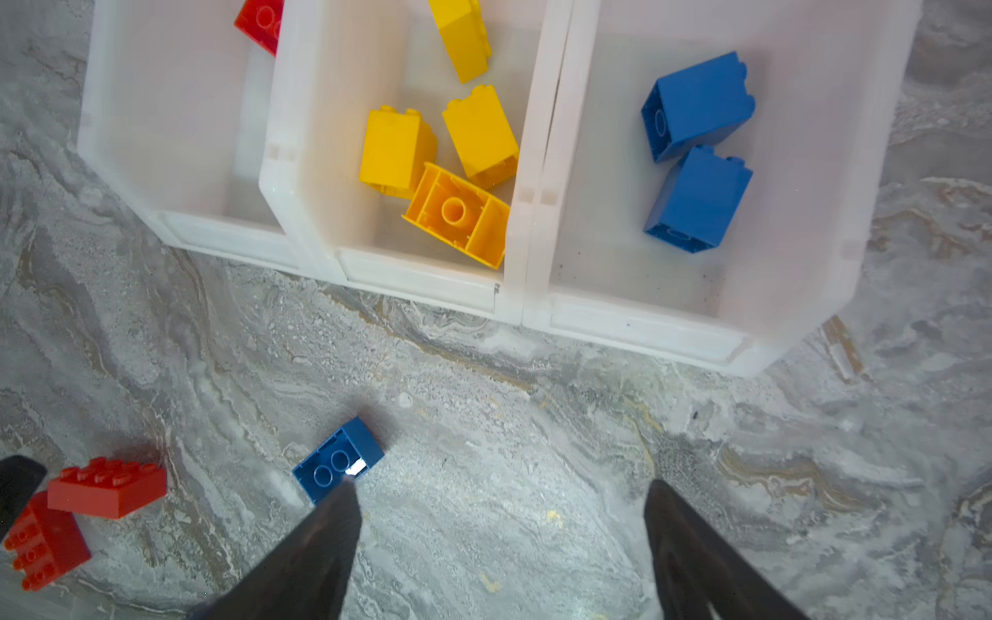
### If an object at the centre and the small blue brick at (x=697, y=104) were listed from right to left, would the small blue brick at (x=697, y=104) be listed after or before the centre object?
Before.

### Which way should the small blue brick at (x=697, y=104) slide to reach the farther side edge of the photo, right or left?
Left.

